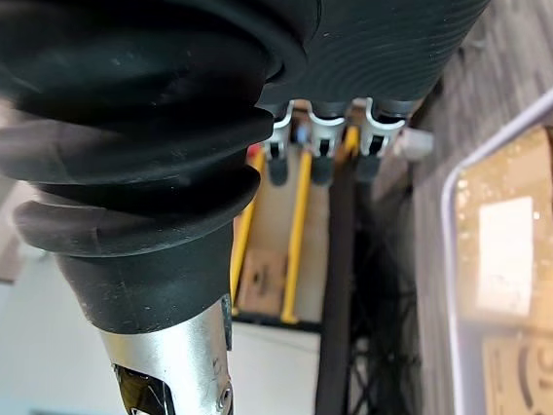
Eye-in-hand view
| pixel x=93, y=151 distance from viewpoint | 47 mm. |
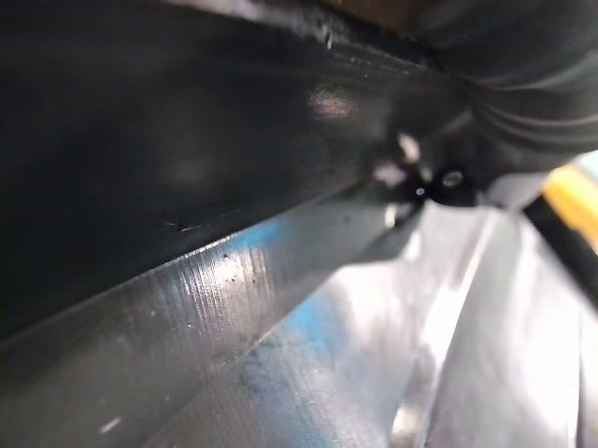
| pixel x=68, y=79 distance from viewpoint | 28 mm. |
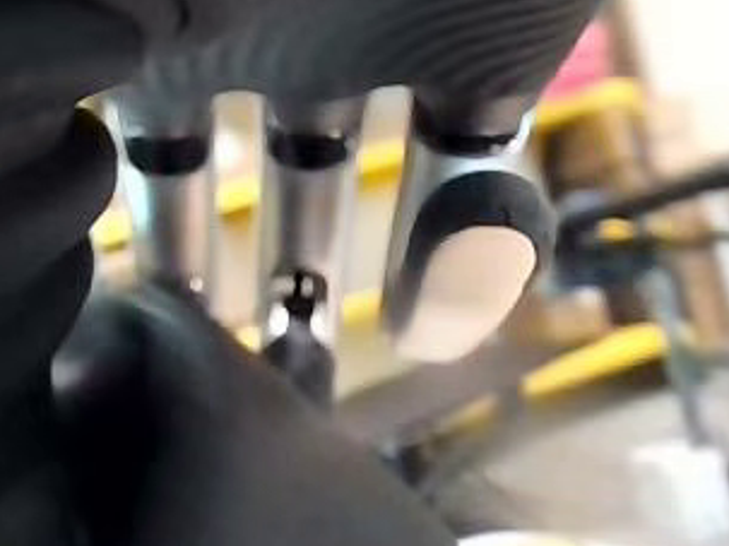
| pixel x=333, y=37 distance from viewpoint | 90 mm. |
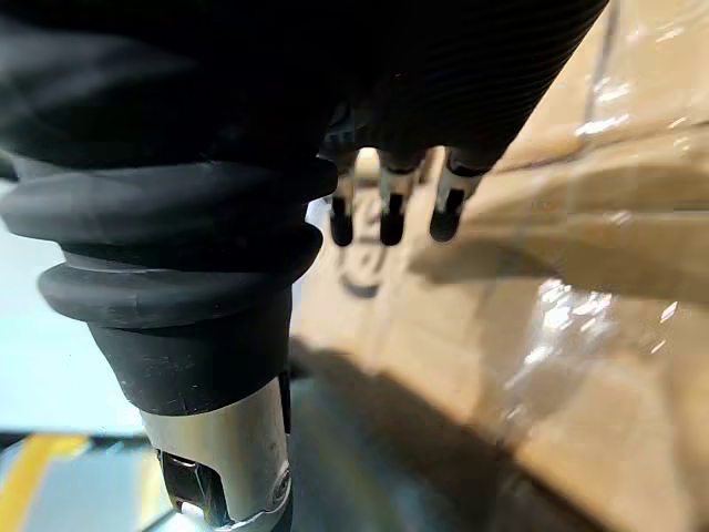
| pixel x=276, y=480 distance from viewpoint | 92 mm. |
